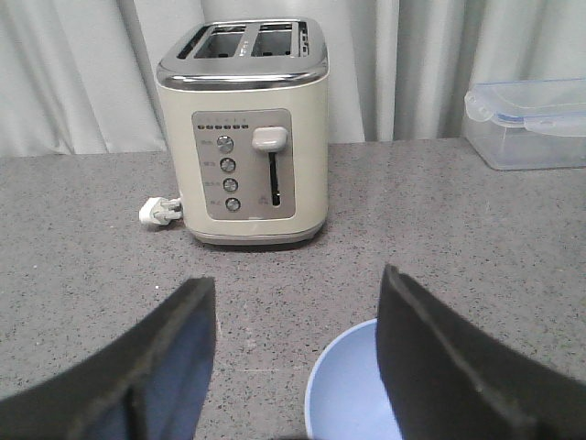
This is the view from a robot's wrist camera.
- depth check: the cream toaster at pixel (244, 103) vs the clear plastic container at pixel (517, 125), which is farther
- I think the clear plastic container.
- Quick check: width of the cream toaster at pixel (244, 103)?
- Probably around 14.2 cm.
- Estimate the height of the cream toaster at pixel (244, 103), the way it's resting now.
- I'd say 18.3 cm.
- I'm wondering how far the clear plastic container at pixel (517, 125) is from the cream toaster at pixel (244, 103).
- About 34.2 cm.
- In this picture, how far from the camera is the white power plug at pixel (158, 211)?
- It's about 48.4 cm away.
